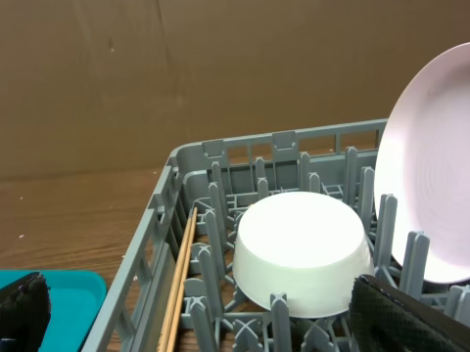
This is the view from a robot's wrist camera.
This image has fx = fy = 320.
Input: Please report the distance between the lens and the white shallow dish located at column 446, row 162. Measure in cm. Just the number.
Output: 26.1
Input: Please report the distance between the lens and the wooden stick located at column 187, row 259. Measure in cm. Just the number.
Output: 35.3
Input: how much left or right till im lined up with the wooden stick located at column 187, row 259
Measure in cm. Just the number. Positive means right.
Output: -1.4
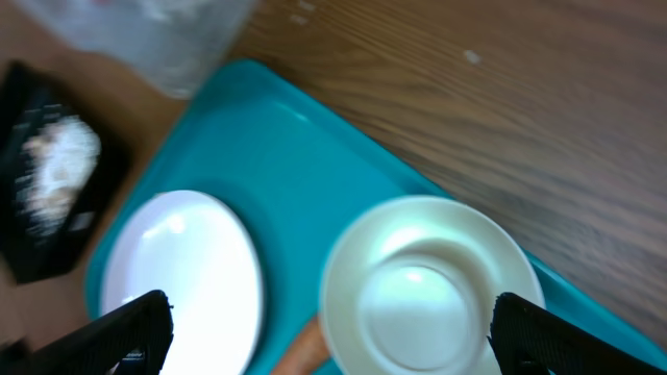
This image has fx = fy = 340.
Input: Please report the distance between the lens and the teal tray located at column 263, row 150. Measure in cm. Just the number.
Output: 30.5
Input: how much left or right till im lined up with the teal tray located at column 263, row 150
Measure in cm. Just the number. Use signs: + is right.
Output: -6.2
